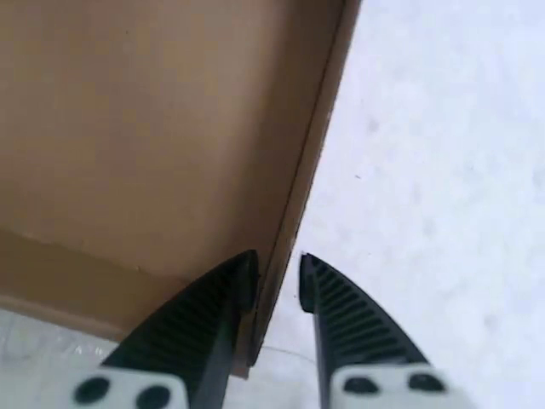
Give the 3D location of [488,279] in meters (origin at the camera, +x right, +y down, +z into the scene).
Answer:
(0.090, 0.033, 0.158)

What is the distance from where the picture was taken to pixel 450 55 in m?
0.16

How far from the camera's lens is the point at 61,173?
15.1 centimetres

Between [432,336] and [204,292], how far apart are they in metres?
0.10

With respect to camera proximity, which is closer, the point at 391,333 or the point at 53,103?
the point at 391,333

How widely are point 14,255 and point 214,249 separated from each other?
0.07 meters

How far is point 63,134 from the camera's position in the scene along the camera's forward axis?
150 millimetres

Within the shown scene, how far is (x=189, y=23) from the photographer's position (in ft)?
0.48

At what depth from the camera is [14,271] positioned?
0.13 m

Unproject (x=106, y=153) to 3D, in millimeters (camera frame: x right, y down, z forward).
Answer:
(-63, -18, 150)

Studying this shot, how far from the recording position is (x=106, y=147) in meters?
0.15

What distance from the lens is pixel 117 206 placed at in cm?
15.1

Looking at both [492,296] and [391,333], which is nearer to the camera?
[391,333]

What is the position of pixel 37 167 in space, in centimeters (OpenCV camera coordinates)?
(-8.9, -1.3, 15.1)

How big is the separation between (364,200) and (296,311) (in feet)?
0.17

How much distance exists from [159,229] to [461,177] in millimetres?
123

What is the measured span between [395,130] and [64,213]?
13.6 centimetres

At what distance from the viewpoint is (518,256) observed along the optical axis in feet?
0.52

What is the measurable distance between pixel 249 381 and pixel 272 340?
0.02m

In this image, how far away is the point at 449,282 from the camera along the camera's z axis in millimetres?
159
